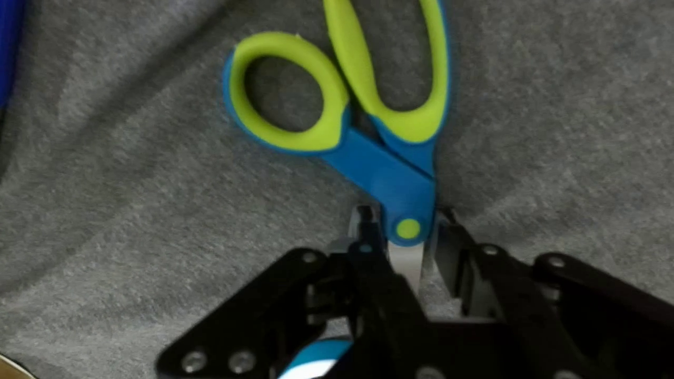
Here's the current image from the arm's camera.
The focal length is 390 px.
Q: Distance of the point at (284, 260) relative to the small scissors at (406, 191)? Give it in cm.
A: 6.0
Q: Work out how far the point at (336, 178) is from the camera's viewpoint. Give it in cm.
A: 16.4
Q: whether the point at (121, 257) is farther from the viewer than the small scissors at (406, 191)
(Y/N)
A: Y
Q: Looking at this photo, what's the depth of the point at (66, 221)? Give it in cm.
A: 17.2
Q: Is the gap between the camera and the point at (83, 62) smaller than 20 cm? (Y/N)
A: Y
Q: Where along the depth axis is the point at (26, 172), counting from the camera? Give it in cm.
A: 16.1
